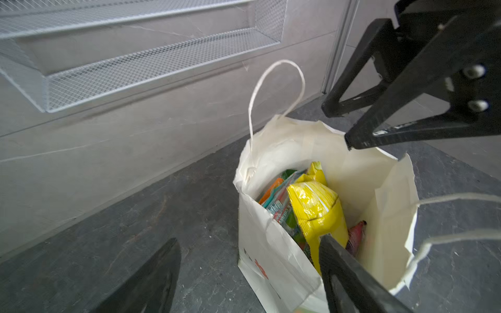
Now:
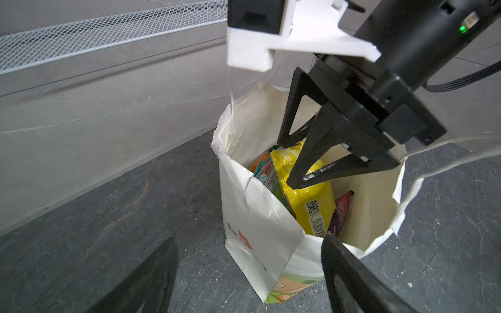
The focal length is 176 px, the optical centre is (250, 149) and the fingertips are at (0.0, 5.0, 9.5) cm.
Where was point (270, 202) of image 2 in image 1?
[289, 245]
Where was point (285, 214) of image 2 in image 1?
[303, 260]
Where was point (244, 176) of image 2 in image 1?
[265, 218]
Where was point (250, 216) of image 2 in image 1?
[269, 253]
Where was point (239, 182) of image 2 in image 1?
[260, 222]
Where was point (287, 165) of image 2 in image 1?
[302, 199]
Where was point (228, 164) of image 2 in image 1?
[250, 204]
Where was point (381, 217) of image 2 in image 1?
[394, 262]
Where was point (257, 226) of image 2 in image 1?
[276, 263]
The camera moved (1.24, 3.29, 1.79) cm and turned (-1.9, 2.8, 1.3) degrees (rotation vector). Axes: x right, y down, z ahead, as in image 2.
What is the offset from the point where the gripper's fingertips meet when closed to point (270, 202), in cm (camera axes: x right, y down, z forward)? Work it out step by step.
Same point in image 1: (289, 245)
Lens distortion: small, but non-square pixels can throw off triangulation
Estimated depth: about 13.5 cm
Right of the camera: about 1.6 cm
Down from the camera: about 3.8 cm
From the fingertips = (right, down, depth) - fingertips = (1.6, 3.8, 13.5) - (0.0, 5.0, 9.5) = (1.6, -1.2, 4.0) cm
If I closed now, would that point be between the fingertips? no
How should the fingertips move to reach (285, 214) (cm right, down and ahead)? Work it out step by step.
Same point in image 1: (303, 260)
Lens distortion: small, but non-square pixels can throw off triangulation
Estimated depth: about 12.7 cm
Right of the camera: about 2.5 cm
Down from the camera: about 4.4 cm
From the fingertips = (right, down, depth) - fingertips = (2.5, 4.4, 12.7) - (0.0, 5.0, 9.5) = (2.5, -0.6, 3.2) cm
If I closed now, would that point be between the fingertips? no
